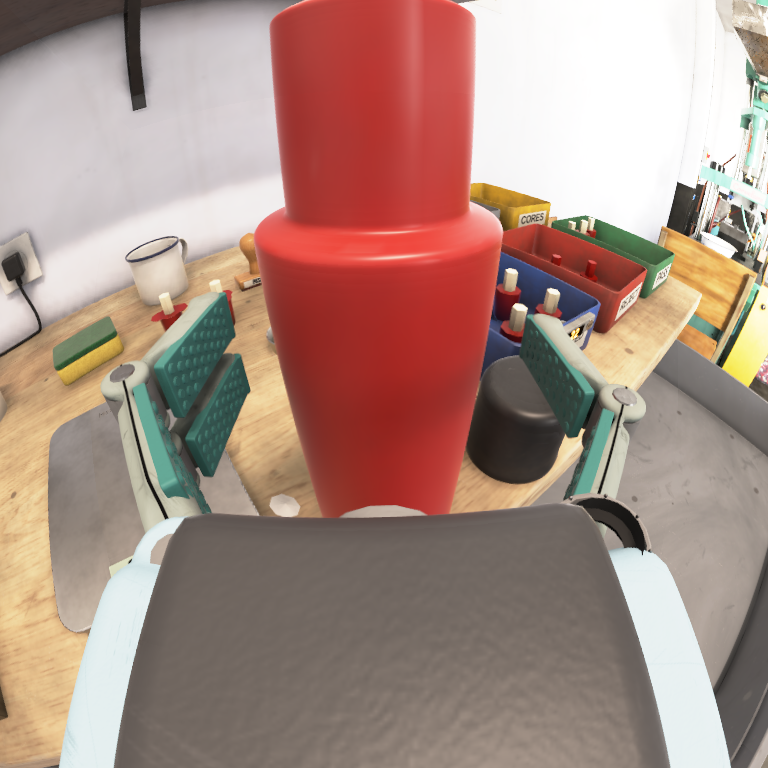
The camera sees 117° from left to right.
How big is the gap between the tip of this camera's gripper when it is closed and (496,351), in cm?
19.3

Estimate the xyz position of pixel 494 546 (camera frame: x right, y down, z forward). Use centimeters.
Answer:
(0.7, 1.0, 2.1)

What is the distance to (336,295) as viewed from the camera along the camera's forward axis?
3.34 inches

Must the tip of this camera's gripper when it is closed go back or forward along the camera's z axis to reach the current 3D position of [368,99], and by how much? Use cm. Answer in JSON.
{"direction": "back", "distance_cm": 6.9}

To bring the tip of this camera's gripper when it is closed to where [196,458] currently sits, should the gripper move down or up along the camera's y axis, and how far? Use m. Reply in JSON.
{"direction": "down", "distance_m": 0.037}

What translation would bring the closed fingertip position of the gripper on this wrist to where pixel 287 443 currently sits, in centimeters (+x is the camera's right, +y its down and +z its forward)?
(-7.5, 6.1, 15.5)

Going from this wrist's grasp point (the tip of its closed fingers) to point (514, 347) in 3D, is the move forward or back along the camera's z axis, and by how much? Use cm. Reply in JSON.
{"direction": "forward", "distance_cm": 15.0}

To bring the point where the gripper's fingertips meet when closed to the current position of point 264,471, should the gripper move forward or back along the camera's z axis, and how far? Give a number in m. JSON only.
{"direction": "forward", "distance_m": 0.135}

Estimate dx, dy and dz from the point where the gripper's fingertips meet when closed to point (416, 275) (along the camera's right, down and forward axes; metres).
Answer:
(0.008, -0.010, -0.051)

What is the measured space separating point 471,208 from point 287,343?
0.225 ft

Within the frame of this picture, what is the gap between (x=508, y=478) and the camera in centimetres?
25.0

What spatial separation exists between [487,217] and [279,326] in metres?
0.069

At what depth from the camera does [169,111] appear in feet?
1.411

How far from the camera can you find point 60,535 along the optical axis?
19.0 centimetres

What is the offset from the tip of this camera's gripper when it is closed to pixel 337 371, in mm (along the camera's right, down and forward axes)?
(-11, 11, -31)

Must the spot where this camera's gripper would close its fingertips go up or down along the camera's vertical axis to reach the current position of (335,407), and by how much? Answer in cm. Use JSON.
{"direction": "down", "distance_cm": 2.1}

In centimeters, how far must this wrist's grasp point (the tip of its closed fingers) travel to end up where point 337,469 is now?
4.8

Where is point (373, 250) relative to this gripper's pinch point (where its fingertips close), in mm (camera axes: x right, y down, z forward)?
(-1, -16, -52)

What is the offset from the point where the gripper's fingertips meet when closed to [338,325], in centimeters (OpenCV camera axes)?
(-1.0, 0.0, -4.2)

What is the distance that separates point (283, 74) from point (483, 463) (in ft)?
0.825
